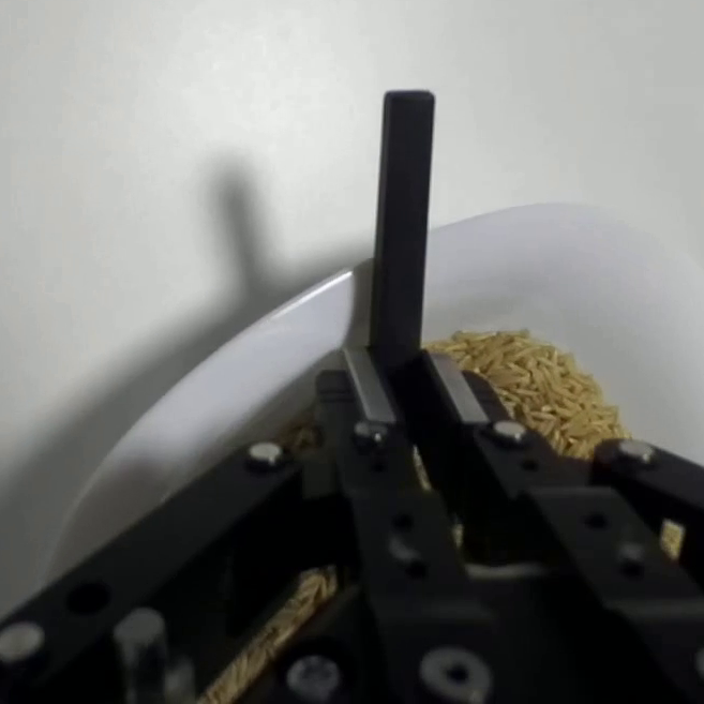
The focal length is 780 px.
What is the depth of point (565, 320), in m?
0.209
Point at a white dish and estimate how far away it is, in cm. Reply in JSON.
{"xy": [697, 361], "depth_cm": 21.8}
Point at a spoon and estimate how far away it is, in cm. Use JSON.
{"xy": [406, 201], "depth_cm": 15.5}
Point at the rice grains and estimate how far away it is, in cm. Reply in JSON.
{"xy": [547, 388], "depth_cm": 20.8}
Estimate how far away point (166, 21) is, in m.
0.190
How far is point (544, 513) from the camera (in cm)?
10.3
